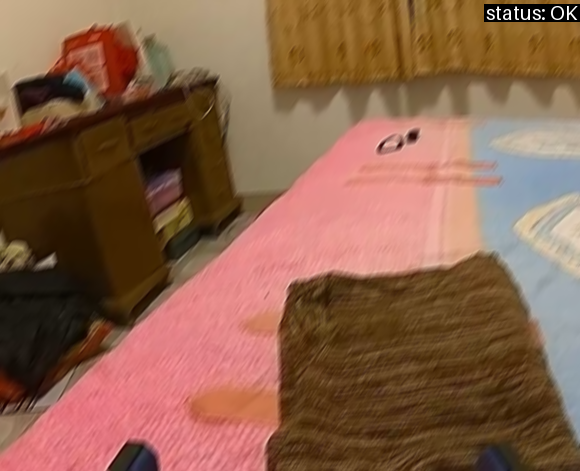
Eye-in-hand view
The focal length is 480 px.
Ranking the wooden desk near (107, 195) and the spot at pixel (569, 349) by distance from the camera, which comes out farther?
The wooden desk near (107, 195) is the farther one.
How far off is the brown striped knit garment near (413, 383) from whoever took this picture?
About 1.0 feet from the camera.
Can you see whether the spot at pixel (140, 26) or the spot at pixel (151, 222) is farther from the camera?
The spot at pixel (140, 26) is the farther one.
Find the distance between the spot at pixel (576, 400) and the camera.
That's 0.9 feet.
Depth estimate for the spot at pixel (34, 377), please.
Around 4.5 feet.
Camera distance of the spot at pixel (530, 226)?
Maybe 1.9 feet.
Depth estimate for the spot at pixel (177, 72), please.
Its depth is about 8.0 feet.
